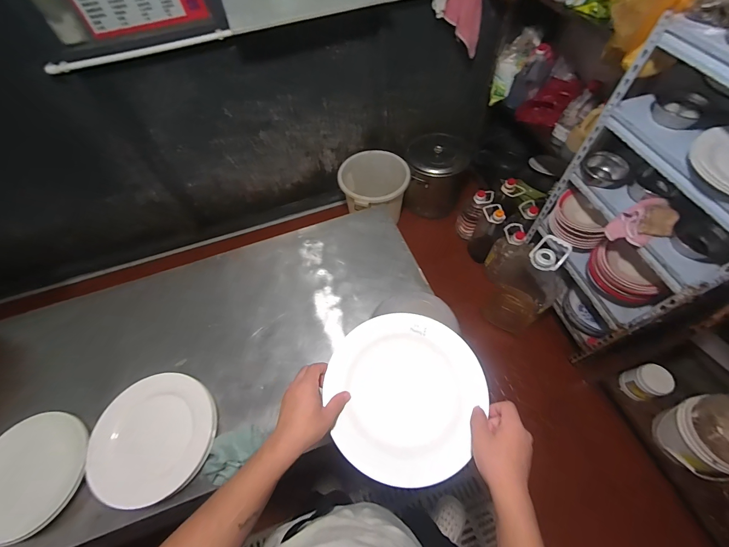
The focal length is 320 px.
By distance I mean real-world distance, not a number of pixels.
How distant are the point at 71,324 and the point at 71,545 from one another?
52.4 centimetres

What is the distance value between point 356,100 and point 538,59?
899mm

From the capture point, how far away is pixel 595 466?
1444 mm

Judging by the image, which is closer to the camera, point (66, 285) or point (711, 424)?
point (711, 424)

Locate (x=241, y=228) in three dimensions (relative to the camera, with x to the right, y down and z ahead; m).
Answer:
(-0.828, -0.303, 2.144)

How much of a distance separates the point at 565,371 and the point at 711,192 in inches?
39.06

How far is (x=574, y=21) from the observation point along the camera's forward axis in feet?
5.483

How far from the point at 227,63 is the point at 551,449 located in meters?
2.295

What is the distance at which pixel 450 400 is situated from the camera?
54.4 cm

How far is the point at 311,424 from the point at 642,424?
1.508 metres

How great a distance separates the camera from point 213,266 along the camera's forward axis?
932 millimetres

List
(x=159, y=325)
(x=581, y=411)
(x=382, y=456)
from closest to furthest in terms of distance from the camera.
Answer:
(x=382, y=456) → (x=159, y=325) → (x=581, y=411)

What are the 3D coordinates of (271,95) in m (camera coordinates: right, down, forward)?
(-0.444, -0.851, 1.531)

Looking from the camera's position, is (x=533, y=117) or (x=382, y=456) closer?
(x=382, y=456)

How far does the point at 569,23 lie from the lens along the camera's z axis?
1.691m

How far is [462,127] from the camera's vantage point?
192.7cm

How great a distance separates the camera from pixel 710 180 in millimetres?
839

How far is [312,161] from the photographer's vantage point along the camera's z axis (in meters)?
1.893

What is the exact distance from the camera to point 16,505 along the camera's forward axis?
0.623 m

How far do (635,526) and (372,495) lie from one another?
1.074 metres

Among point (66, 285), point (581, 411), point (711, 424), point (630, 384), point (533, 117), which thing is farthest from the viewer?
point (66, 285)

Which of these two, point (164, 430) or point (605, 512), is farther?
point (605, 512)

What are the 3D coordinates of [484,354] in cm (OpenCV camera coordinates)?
(67.2, 45.1, 178.7)
